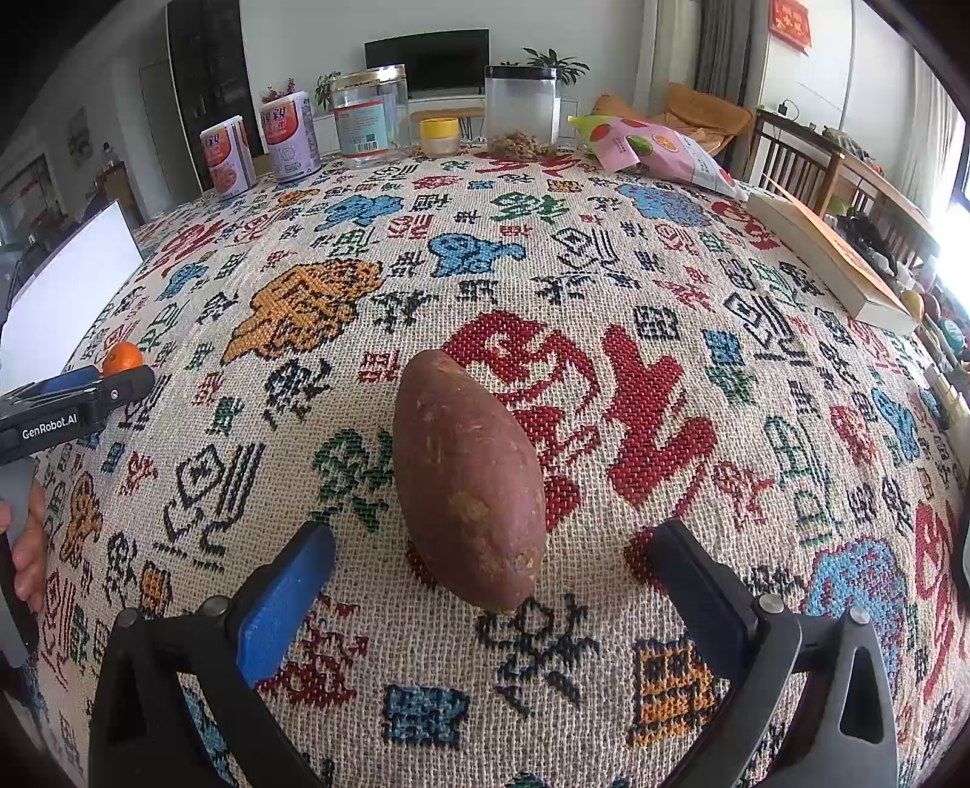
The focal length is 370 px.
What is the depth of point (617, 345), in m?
0.159
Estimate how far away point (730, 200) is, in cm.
31.5
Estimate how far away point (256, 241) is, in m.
0.243
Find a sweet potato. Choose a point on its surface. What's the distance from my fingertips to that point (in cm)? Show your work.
Where the fingertips would meet: at (493, 519), depth: about 12.9 cm
Sweet potato: at (468, 476), depth: about 8.5 cm
Ahead = object depth - fingertip depth = 8.5 - 12.9 = -4.4 cm
Right of the fingertips: about -0.6 cm
Down from the fingertips: about -2.3 cm
Straight-line distance = sqrt(ahead^2 + right^2 + down^2) = sqrt((-4.4)^2 + (-0.6)^2 + (-2.3)^2) = 5.0 cm
